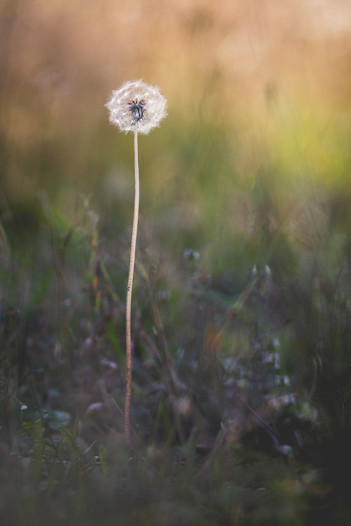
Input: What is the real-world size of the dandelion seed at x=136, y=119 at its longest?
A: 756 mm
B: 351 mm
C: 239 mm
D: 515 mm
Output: C
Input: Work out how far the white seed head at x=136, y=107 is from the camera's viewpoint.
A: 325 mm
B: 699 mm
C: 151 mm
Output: A
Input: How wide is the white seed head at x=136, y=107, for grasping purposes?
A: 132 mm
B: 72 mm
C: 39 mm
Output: C
